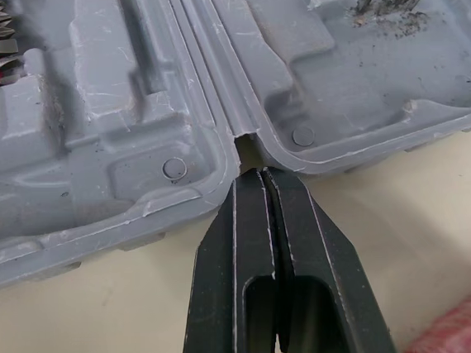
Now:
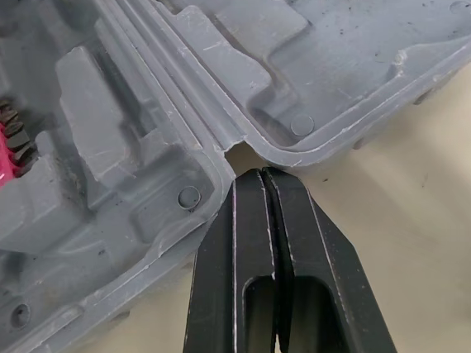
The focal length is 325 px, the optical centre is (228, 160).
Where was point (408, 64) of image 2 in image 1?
moved
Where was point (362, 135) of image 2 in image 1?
moved
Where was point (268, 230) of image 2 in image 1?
on the gripper
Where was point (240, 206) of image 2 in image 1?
on the gripper
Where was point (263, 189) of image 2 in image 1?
on the gripper
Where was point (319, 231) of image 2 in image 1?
on the gripper
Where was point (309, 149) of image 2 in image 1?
moved
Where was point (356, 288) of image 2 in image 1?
on the gripper
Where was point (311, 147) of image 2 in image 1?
moved
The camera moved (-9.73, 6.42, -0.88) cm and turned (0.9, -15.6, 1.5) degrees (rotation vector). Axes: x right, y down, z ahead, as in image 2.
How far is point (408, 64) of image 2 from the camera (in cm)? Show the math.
Match in image 1: it moved, so can't triangulate
Depth by eye ≈ 9.1 cm
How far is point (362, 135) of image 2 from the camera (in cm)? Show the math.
Match in image 1: it moved, so can't triangulate
Depth by eye ≈ 9.1 cm
